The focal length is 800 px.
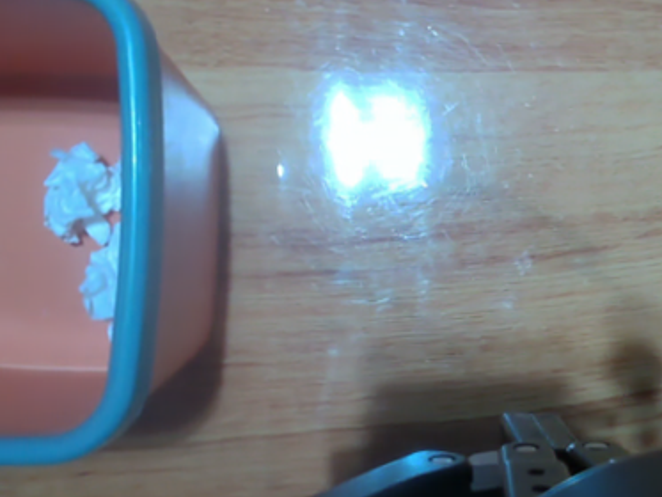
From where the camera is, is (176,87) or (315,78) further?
(315,78)

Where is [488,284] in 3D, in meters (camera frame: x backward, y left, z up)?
(-0.396, -0.079, -0.018)

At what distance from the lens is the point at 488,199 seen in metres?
0.40

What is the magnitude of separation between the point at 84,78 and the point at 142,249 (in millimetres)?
160

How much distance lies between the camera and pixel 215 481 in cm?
40.5

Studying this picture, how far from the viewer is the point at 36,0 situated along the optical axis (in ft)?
0.89

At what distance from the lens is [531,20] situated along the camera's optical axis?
1.292 ft

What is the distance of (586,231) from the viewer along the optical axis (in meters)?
0.39

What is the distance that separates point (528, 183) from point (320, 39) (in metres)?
0.13

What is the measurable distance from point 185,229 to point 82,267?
0.346 feet

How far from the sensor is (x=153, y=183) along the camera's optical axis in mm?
265

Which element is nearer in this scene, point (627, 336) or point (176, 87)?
point (176, 87)

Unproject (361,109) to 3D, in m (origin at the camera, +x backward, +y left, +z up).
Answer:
(-0.400, -0.015, 0.070)

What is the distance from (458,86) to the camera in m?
0.40

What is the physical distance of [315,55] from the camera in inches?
15.83

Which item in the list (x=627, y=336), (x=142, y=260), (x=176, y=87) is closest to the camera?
(x=142, y=260)

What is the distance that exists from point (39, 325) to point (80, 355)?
0.082ft

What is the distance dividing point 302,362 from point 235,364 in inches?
1.32

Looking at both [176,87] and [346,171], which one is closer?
[176,87]

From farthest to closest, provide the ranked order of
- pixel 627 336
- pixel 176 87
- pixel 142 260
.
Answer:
pixel 627 336 > pixel 176 87 > pixel 142 260

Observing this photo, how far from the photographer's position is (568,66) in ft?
1.29

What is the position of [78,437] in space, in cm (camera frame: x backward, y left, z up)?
(-25.5, 7.7, -5.8)

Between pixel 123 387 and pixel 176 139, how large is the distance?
9.5 centimetres
